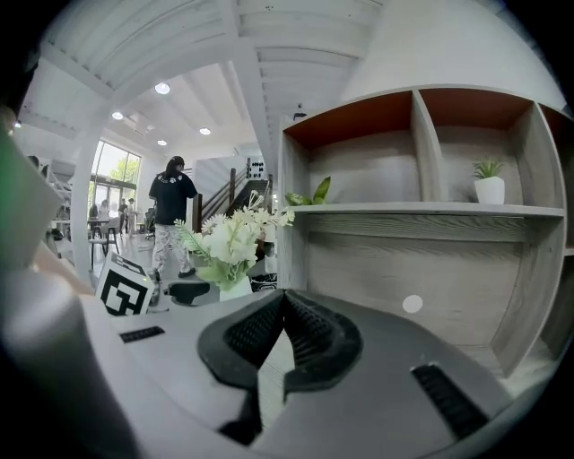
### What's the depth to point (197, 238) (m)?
0.21 m

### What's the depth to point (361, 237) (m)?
0.31 m

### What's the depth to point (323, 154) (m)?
0.37 m

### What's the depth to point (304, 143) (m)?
0.36 m

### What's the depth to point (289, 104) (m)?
1.53 m

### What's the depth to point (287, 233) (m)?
0.34 m

